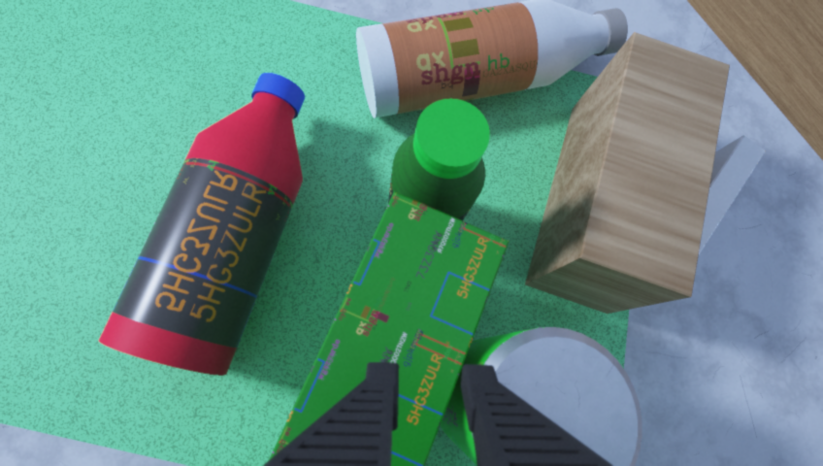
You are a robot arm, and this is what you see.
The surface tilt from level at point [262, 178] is 38°.
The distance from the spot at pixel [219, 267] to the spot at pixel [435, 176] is 12.1 centimetres.
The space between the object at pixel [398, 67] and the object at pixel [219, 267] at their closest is 4.2 centimetres.
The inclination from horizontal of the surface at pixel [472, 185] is 69°.
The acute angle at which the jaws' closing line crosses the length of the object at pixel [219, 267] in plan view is 75°.
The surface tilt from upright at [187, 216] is 80°.
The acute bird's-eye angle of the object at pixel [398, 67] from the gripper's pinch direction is 16°.
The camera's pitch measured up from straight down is 16°.
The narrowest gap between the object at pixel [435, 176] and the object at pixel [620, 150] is 5.5 centimetres.
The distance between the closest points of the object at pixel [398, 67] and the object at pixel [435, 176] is 4.8 centimetres.
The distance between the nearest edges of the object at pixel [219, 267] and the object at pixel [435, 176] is 5.4 centimetres.
